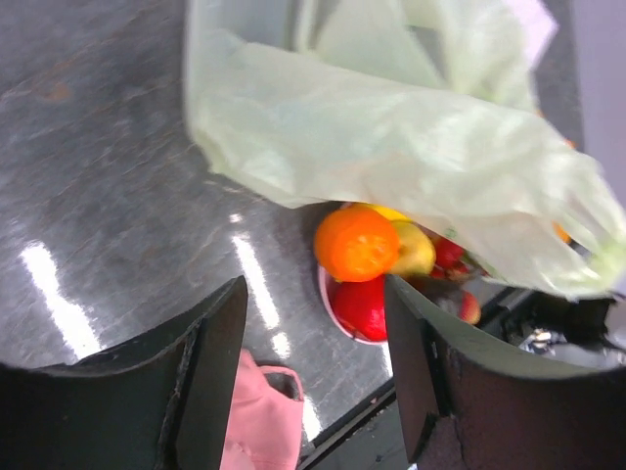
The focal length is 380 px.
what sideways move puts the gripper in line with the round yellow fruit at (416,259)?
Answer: Estimate: 4.4 inches to the right.
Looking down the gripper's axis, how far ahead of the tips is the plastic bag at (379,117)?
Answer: 6.8 inches or so.
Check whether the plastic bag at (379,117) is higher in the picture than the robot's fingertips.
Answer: Yes.
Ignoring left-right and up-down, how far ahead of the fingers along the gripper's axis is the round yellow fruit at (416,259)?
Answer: Still 6.9 inches.
